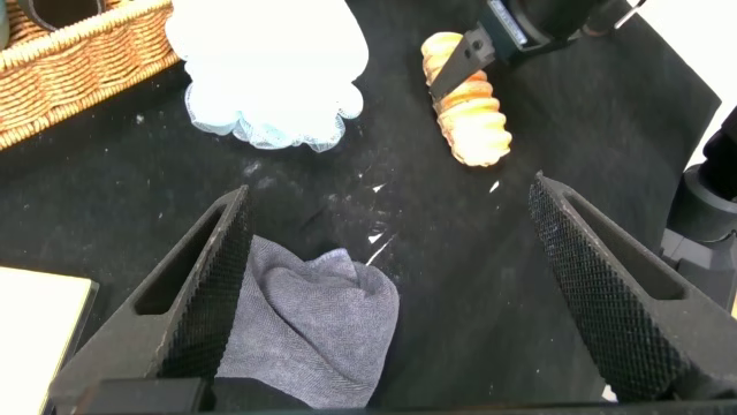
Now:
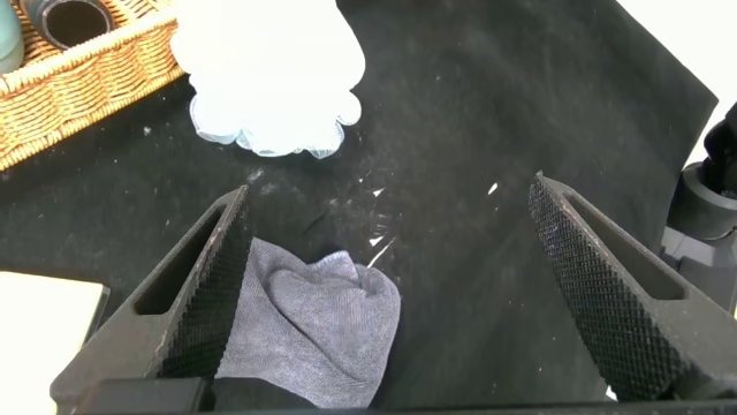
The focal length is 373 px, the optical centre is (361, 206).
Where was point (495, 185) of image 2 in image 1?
[497, 183]
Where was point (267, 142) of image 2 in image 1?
[265, 134]
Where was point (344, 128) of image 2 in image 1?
[345, 121]
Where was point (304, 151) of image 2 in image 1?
[303, 144]
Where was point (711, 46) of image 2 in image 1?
[716, 47]
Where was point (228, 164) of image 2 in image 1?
[224, 156]
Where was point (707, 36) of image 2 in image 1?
[713, 36]
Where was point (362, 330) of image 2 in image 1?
[360, 331]
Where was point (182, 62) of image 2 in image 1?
[177, 49]
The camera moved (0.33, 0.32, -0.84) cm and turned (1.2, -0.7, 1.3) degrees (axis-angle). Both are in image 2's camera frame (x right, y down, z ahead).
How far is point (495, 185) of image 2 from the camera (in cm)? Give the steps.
Same point in image 1: (497, 183)
Lens distortion: small
Without the rotation = (497, 183) rotated by (-1.2, 0.7, -1.3) degrees = (502, 188)
Shift in x = 502 - 495 = 7 px, too small to triangulate
Depth by eye ~ 38.6 cm
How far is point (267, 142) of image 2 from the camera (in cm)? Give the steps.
Same point in image 1: (265, 134)
Lens distortion: small
Without the rotation = (265, 134) rotated by (-1.2, 0.7, -1.3) degrees = (269, 144)
Shift in x = 269 - 267 = 2 px, too small to triangulate
Depth by eye ~ 28.4 cm
